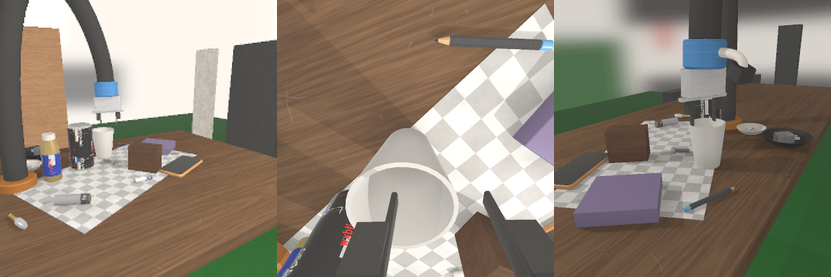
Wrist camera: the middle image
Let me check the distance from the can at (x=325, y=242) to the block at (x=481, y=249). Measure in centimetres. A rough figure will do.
16
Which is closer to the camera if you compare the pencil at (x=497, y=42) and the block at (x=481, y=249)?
pencil
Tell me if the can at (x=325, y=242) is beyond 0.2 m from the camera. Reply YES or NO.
NO
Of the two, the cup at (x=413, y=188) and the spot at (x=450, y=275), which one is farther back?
spot at (x=450, y=275)
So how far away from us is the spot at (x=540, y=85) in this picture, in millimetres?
163
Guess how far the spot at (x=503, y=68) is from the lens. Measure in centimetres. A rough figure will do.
16
